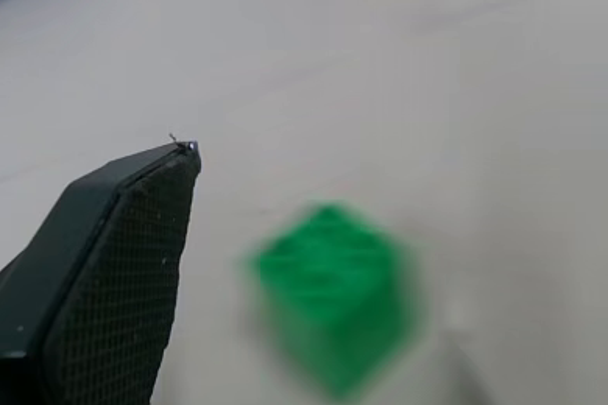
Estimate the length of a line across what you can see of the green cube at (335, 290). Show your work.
Real size ≈ 4.1 cm
Edge pixels: (281, 234), (394, 352)
Apparent size = sqrt((394 - 281)^2 + (352 - 234)^2) = 163 px
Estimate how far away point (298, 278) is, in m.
0.140
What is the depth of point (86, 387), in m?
0.062
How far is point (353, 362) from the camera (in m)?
0.142
